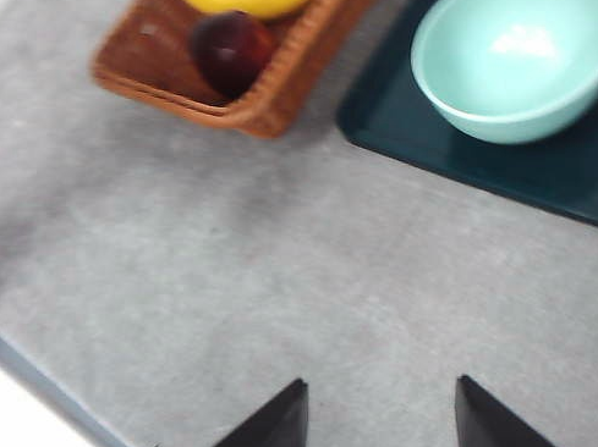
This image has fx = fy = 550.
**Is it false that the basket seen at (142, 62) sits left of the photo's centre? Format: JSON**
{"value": "no"}

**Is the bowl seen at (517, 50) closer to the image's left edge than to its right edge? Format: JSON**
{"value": "no"}

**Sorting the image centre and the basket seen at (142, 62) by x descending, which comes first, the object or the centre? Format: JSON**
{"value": "the centre"}

